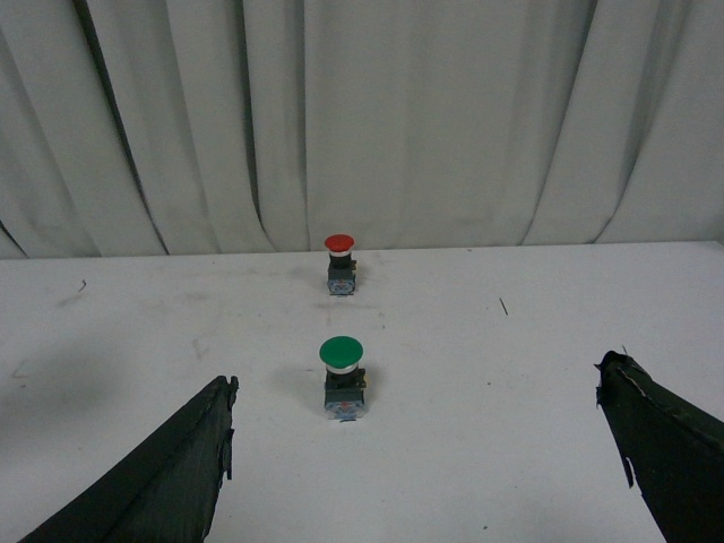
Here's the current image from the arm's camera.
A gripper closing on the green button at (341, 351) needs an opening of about 4 cm.
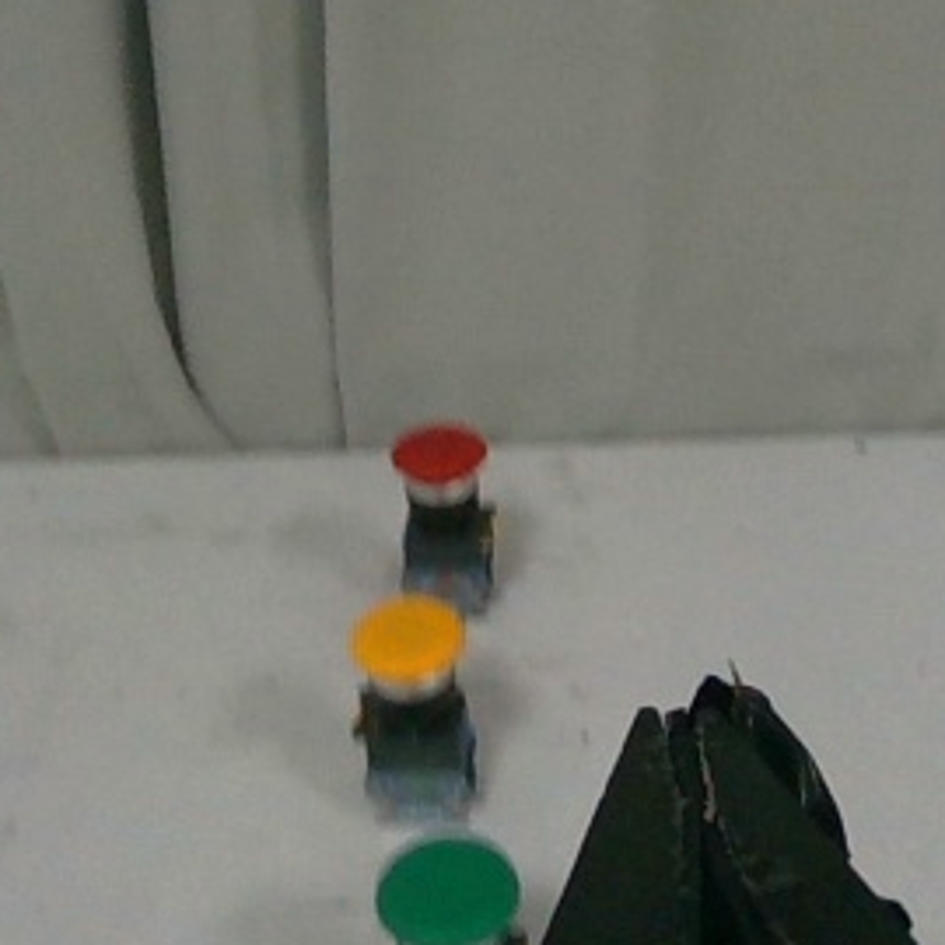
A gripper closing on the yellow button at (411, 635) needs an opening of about 4 cm.
